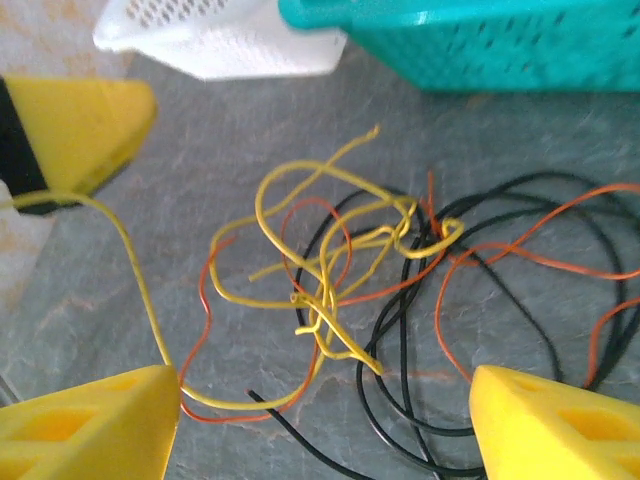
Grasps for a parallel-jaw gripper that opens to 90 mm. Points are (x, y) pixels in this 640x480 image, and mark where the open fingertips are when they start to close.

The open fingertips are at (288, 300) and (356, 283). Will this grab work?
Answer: Yes

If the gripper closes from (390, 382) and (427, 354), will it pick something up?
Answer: No

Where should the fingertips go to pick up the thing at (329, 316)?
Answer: [[335, 346], [375, 315]]

